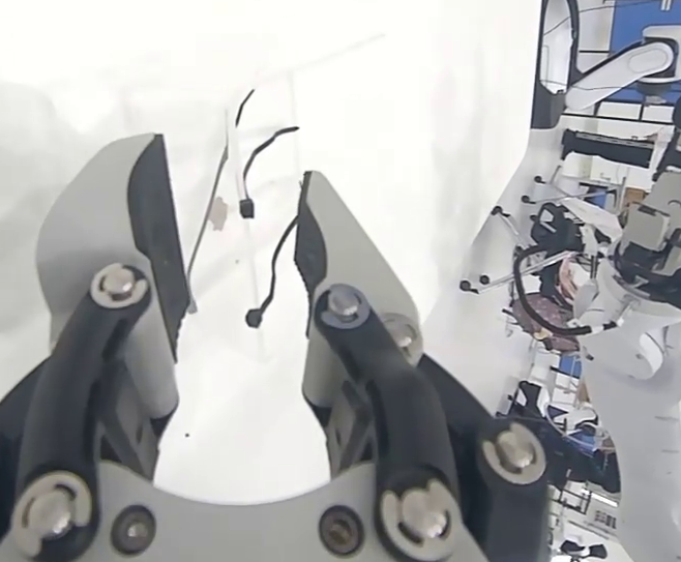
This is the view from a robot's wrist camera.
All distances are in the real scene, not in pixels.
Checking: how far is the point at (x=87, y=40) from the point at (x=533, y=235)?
384.0 cm
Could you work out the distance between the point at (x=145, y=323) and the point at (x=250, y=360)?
16.9 cm
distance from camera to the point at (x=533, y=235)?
369.4 cm
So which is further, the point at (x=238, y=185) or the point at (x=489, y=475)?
the point at (x=238, y=185)
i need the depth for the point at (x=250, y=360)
24.7 cm
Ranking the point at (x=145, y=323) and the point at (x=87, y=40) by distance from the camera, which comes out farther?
the point at (x=87, y=40)
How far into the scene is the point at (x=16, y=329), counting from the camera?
13.1 cm
